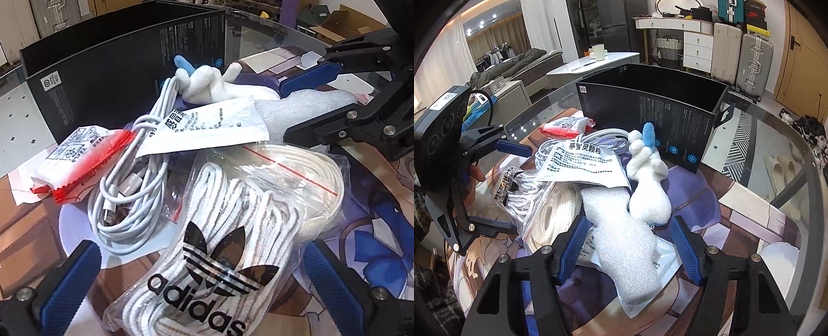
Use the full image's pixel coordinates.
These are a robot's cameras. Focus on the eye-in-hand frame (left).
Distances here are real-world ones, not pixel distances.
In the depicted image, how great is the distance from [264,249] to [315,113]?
0.105 m

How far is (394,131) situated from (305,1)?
58.65 inches

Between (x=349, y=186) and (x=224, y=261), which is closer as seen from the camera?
(x=224, y=261)

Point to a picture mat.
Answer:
(401, 224)

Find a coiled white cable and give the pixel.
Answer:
(131, 198)

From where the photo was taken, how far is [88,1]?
5.428 feet

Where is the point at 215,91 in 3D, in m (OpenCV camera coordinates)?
(0.007, -0.059, 0.183)

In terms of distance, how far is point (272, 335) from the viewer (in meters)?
0.098

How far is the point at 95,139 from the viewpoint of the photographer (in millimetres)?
129

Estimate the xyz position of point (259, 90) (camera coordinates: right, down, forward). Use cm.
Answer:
(4.4, -6.5, 19.1)

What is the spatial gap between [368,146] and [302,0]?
1.386 meters

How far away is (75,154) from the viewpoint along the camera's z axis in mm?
120

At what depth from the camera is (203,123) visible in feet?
0.450

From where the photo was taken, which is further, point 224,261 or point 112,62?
point 112,62

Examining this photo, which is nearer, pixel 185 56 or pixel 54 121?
pixel 54 121

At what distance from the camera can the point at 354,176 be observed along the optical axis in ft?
0.534

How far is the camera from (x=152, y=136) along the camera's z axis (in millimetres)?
132

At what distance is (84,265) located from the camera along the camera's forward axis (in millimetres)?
85

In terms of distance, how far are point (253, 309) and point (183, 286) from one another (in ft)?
0.097
